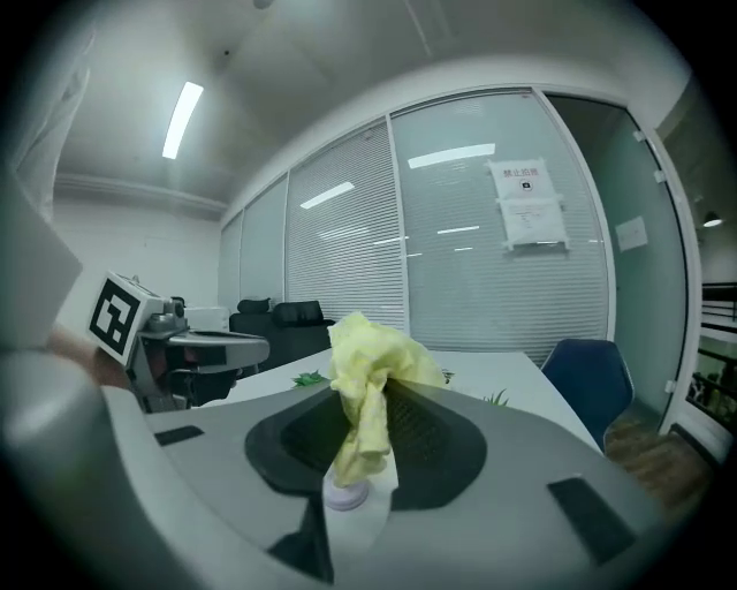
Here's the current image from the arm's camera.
camera to the point at column 264, row 242 distance pls
=> From the viewpoint of this photo, the point at column 264, row 242 is 1.748 meters away.
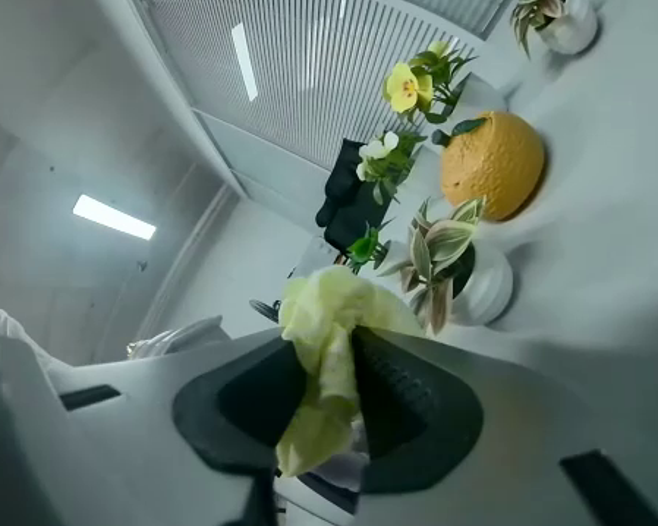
camera to the point at column 327, row 330 distance pls
=> From the viewpoint of this photo, the point at column 327, row 330 is 0.103 meters away.
